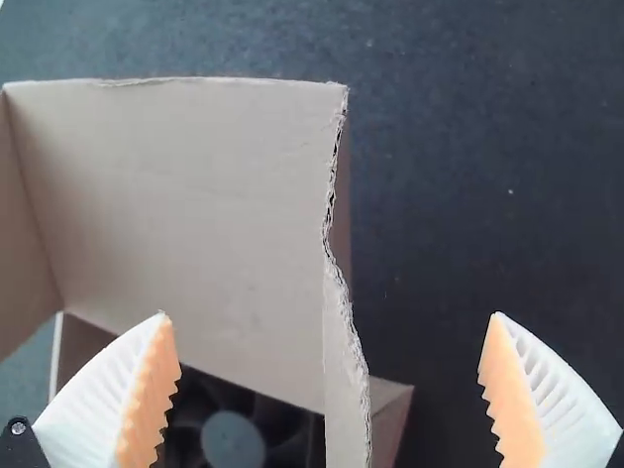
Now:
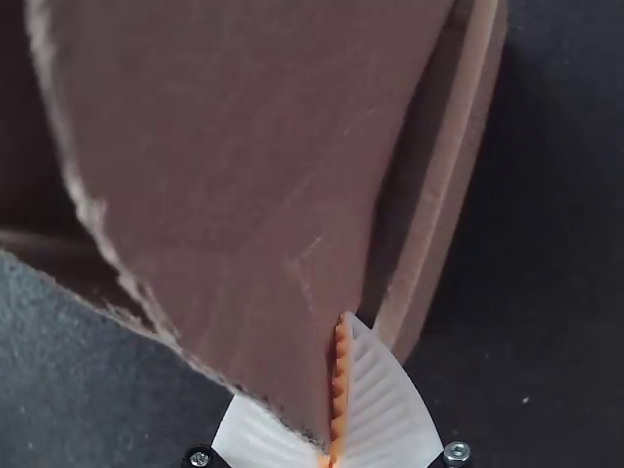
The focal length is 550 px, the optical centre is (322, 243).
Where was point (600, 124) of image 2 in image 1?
[483, 453]
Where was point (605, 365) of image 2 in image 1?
out of view
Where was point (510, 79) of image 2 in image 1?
[418, 426]
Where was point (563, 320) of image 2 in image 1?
out of view
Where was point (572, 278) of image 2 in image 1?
out of view
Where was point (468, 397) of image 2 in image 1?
out of view
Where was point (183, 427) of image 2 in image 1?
out of view
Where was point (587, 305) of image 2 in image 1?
out of view
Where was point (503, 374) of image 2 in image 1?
out of view
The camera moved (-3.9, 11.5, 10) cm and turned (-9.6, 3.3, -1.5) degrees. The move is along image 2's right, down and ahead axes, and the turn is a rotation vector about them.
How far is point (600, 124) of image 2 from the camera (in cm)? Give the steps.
In image 1: (483, 453)
Lens distortion: too large to triangulate
Estimated depth ≈ 18.0 cm
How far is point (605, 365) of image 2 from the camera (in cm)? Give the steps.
In image 1: out of view, so can't triangulate
Estimated depth ≈ 18.3 cm
